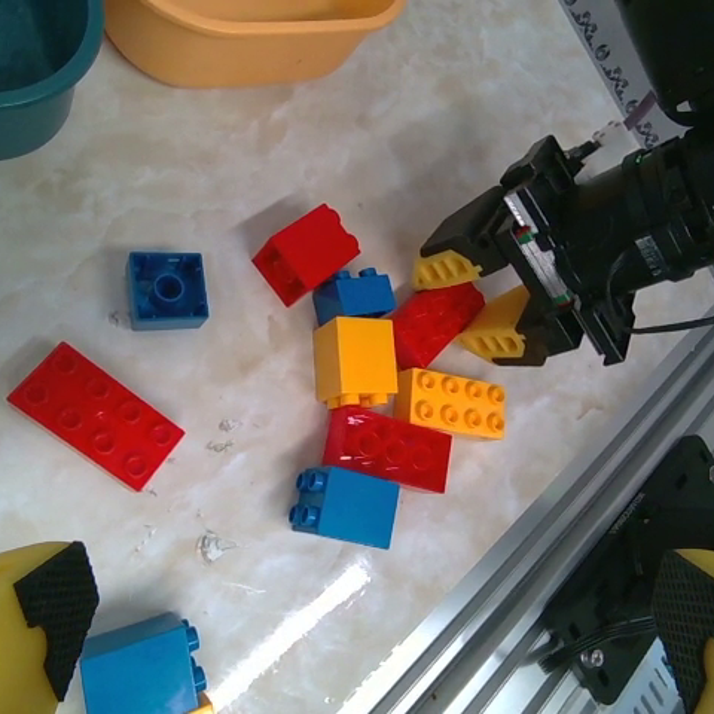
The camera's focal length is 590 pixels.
- Rotate this image 180 degrees: would the red lego seen at (67,394) then appear lower than the blue lego seen at (344,505)?
= yes
- From the camera's view, to which side is the red lego seen at (67,394) displaced from the gripper, left or right?
= left
- Suppose someone at the camera is told the red lego seen at (67,394) is rightward of the blue lego seen at (344,505). Were they told the truth?
= no
